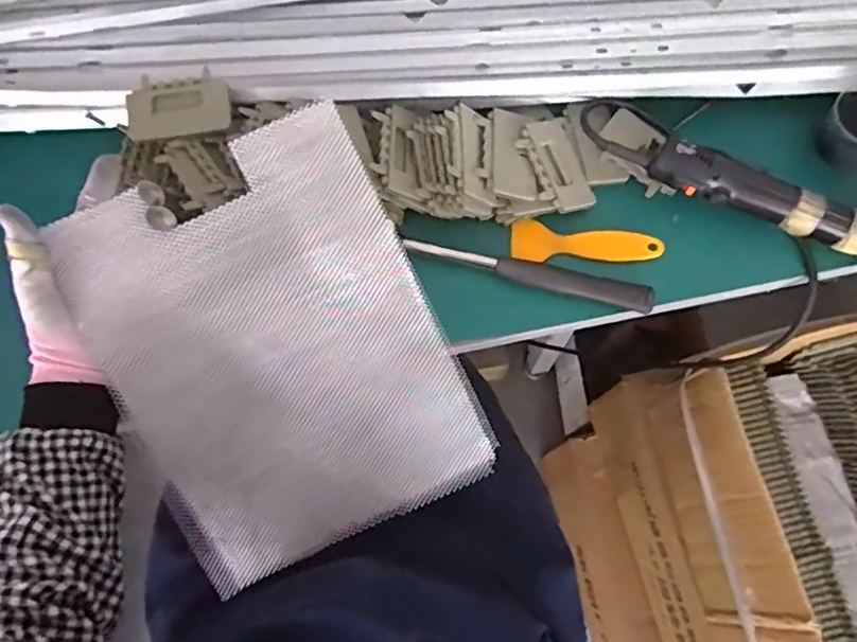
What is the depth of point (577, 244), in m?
0.52
